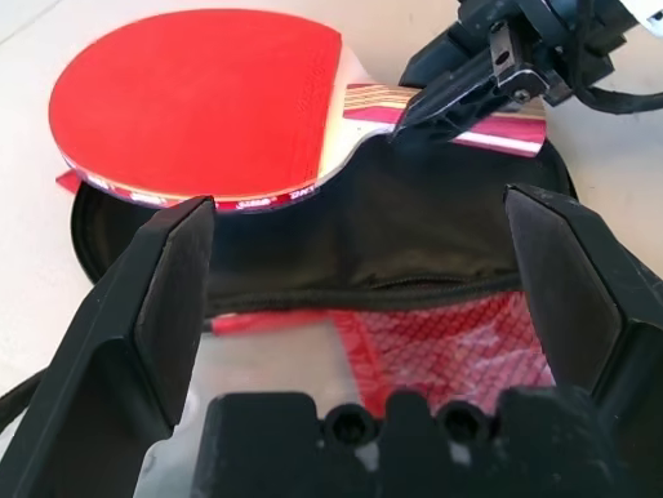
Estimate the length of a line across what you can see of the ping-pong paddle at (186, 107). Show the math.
True span ≈ 16.5 cm
Endpoints: (51, 102), (399, 115)
Span in the image = √((399 - 51)² + (115 - 102)²) = 348 px
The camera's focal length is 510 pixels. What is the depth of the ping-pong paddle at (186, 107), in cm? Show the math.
Distance = focal length × true span / span in the image = 510 × 16.5 / 348 = 24.2 cm
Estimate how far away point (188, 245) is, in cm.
10.4
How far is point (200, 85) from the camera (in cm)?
25.4
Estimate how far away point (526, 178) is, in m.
0.265
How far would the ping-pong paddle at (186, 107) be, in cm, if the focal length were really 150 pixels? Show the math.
Distance = focal length × true span / span in the image = 150 × 16.5 / 348 = 7.1 cm
